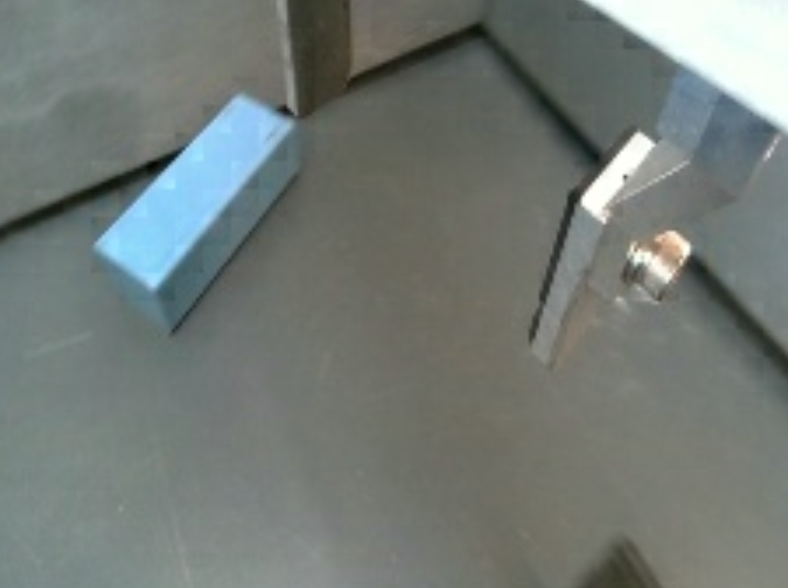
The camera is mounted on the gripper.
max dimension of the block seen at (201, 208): 101 mm
